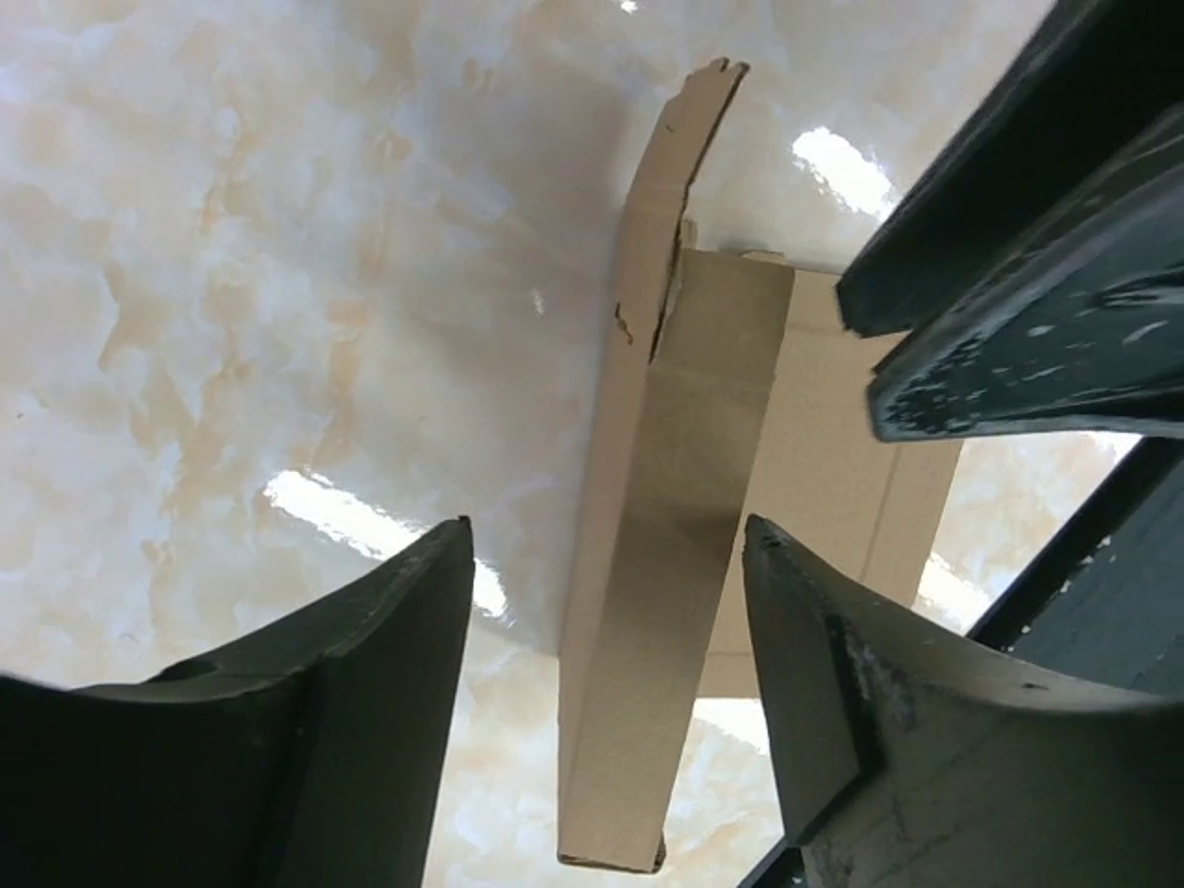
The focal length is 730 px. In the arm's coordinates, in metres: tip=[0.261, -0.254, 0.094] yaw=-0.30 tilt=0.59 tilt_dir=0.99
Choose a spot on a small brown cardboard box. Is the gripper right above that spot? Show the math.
Small brown cardboard box: at (733, 378)
Going straight down, the gripper lands at: (606, 538)
Gap right in the image: about 0.023 m
Gap up in the image: about 0.034 m
Image right, in the arm's axes = (cos(yaw), sin(yaw)) = (cos(-0.30), sin(-0.30)) = (0.955, -0.296)
Image up, in the arm's axes = (-sin(yaw), cos(yaw)) = (0.296, 0.955)
Move = gap right * image right + gap up * image up = 0.023 * (0.955, -0.296) + 0.034 * (0.296, 0.955) = (0.032, 0.026) m
New position = tip + move = (0.261, -0.254) + (0.032, 0.026) = (0.293, -0.228) m
Distance to move = sqrt(0.032^2 + 0.026^2) = 0.041 m
Lined up (within 0.02 m)? 0.041 >= 0.02, so no
